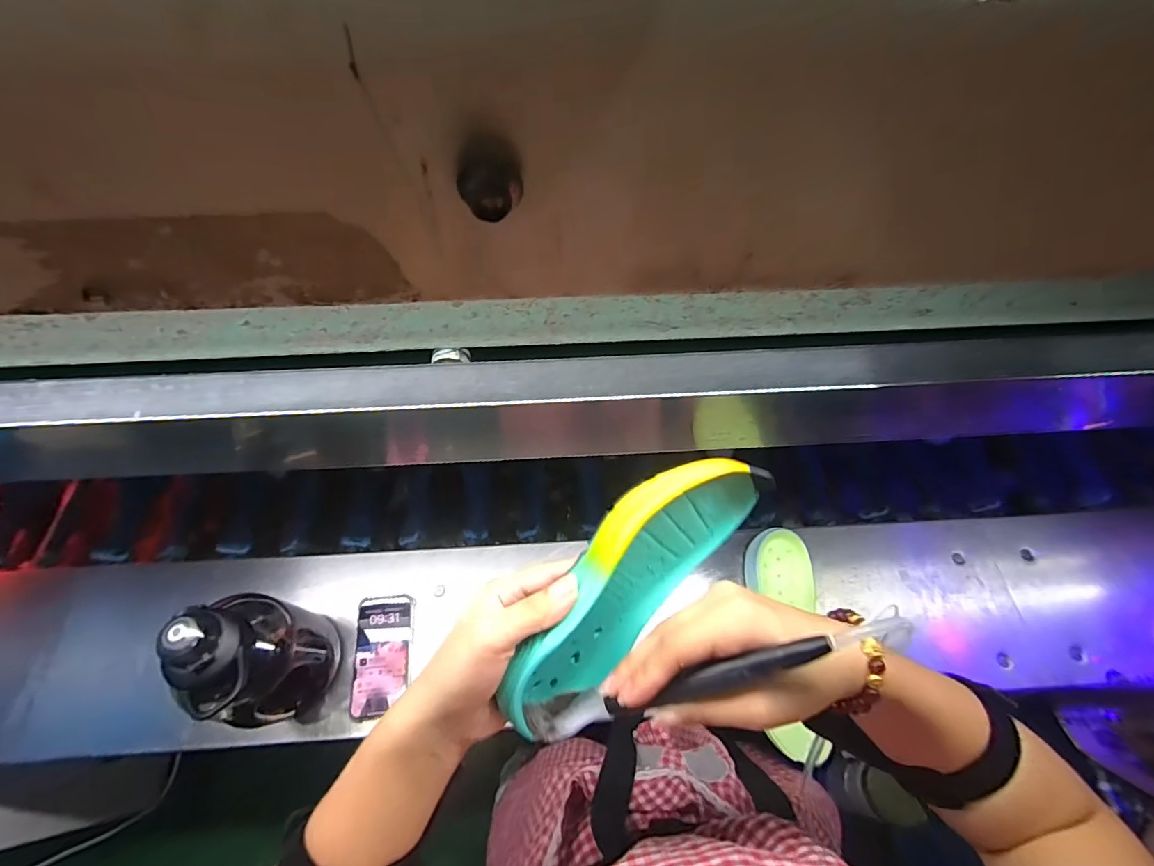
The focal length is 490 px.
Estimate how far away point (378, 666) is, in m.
0.671
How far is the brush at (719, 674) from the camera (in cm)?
25.2
